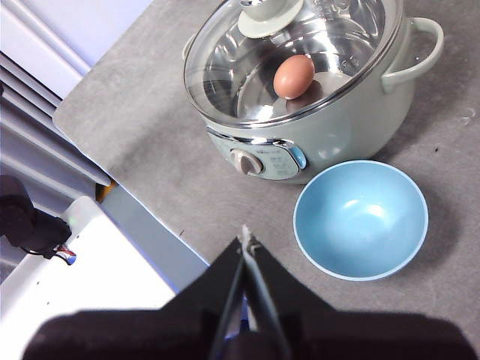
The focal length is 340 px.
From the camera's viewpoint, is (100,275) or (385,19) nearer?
(385,19)

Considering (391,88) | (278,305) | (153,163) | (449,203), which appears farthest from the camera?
(153,163)

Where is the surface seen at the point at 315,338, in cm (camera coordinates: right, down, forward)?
(1.1, 2.5, 5.3)

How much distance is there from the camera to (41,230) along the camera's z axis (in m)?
0.51

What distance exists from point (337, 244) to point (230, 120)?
17.2 centimetres

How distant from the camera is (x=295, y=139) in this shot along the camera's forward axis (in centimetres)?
32.4

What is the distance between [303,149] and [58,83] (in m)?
1.31

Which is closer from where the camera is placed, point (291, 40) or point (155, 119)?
point (291, 40)

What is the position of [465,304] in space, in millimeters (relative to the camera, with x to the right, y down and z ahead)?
(192, 110, 296)

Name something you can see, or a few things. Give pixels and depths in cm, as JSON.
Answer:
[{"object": "plate", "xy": [360, 219], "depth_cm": 36.3}]

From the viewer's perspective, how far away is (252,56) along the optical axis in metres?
0.44

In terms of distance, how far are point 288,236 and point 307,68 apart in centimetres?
19.7

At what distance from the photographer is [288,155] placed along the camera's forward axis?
337 millimetres

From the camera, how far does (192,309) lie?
0.08 metres

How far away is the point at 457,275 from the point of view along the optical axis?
0.31 meters

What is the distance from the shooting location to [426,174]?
36.5 cm

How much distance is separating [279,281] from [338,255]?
0.27 metres

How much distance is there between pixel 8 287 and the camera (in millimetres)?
564
